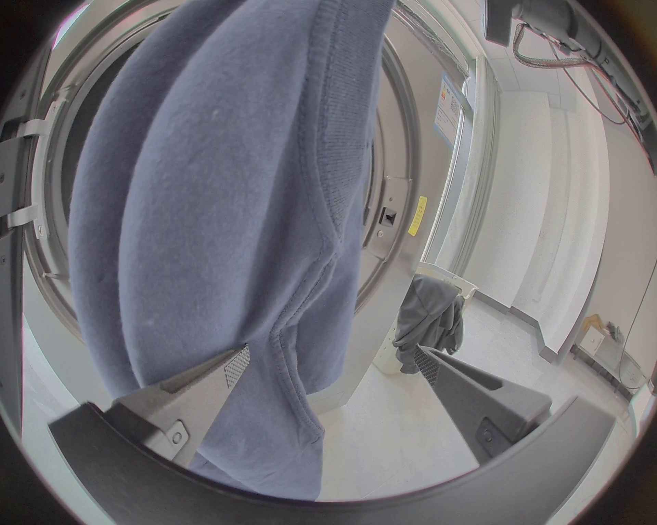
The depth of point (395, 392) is 45.7 centimetres.
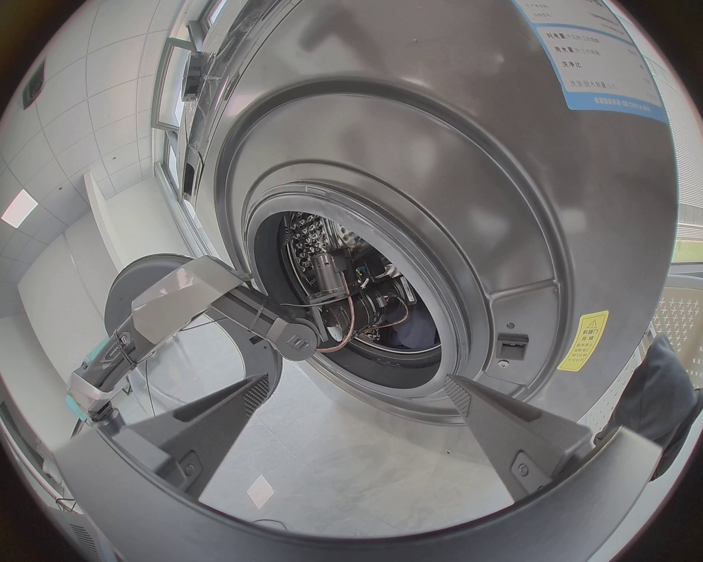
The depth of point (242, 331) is 33.5 centimetres.
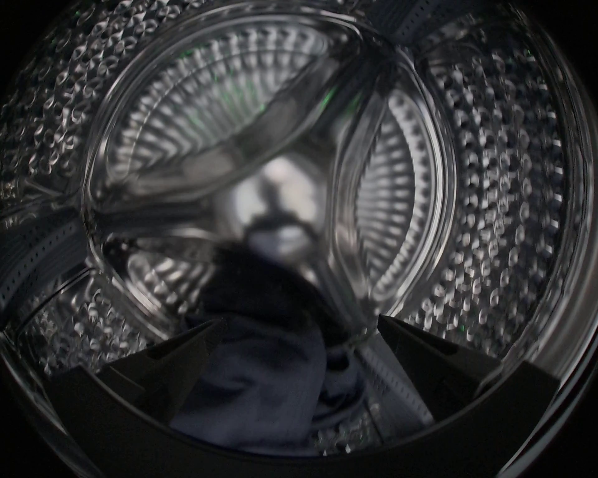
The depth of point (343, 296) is 18.4 centimetres.
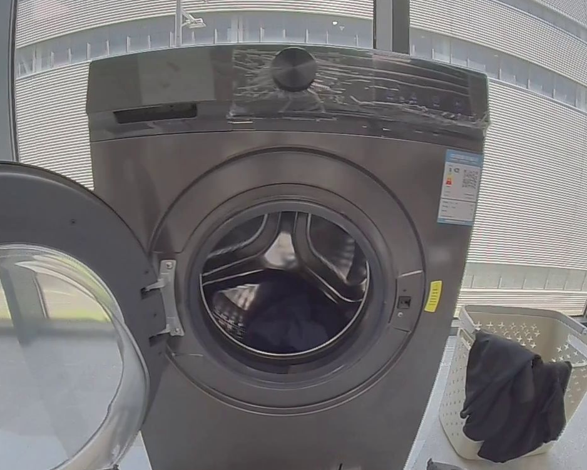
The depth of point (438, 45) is 117.7 centimetres.
